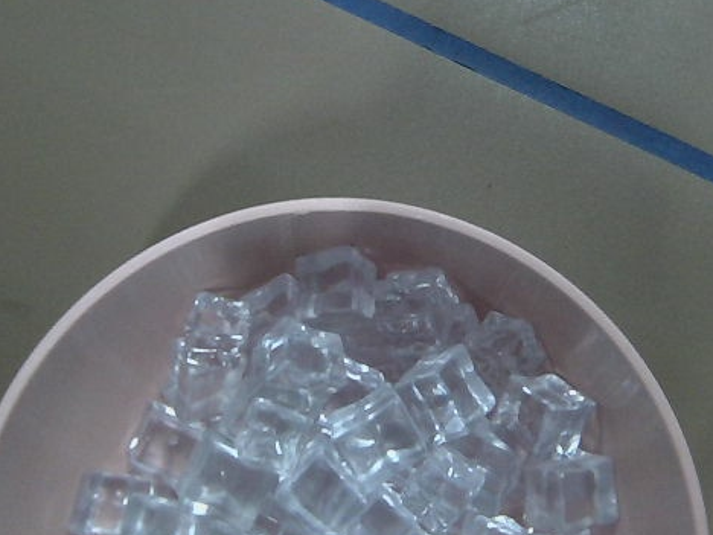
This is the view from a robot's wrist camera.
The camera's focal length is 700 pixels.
I'd like the distance from the camera to the spot at pixel (x=637, y=58). I need it in inches.
Answer:
Close to 11 inches.
I'd like the distance from the camera to the spot at pixel (x=9, y=38). I need it in inches.
Answer:
Close to 12 inches.
I'd like the distance from the camera to the spot at pixel (x=214, y=386). I need it in inches.
Answer:
Close to 10 inches.
I'd like the distance from the camera to the spot at pixel (x=617, y=305). I need it in inches.
Answer:
Close to 11 inches.
